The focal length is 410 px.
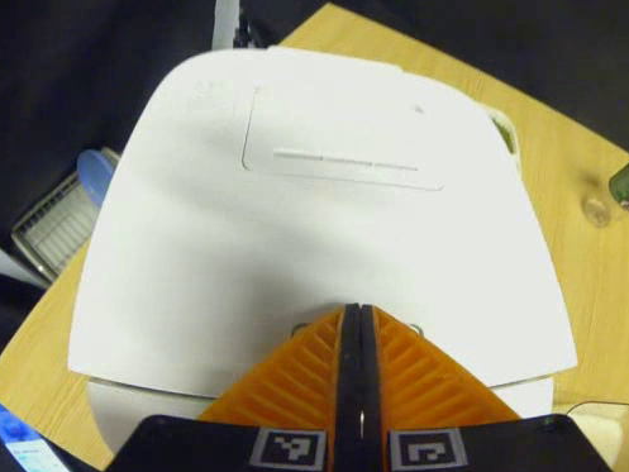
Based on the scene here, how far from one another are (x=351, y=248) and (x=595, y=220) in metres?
0.47

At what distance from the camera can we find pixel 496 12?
534mm

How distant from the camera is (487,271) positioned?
7.64 inches

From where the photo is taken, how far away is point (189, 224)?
0.18 meters

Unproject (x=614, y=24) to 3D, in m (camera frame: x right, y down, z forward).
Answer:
(0.471, -0.351, 0.418)

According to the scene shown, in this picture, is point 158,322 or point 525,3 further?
point 525,3

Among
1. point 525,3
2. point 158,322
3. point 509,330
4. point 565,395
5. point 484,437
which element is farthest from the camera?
point 525,3

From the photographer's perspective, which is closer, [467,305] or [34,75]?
[467,305]

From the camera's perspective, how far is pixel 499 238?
206mm

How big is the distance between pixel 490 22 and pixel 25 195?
1108 millimetres

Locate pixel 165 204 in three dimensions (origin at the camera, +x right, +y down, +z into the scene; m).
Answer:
(-0.072, -0.015, 0.185)

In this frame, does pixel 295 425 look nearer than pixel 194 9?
Yes

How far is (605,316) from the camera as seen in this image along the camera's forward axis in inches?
16.41

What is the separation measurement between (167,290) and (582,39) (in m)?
0.70

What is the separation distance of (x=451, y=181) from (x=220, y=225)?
0.433 ft

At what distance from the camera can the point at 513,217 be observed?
0.707 feet

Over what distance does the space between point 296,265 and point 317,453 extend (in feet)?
0.38

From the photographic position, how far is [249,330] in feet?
0.53

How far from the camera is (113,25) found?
62.7 centimetres

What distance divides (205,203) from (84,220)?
1.17 m

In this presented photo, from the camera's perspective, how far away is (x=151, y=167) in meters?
0.19

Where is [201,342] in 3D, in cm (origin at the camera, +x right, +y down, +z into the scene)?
(-4.5, 5.0, 15.5)

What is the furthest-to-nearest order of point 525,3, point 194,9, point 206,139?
point 194,9 → point 525,3 → point 206,139
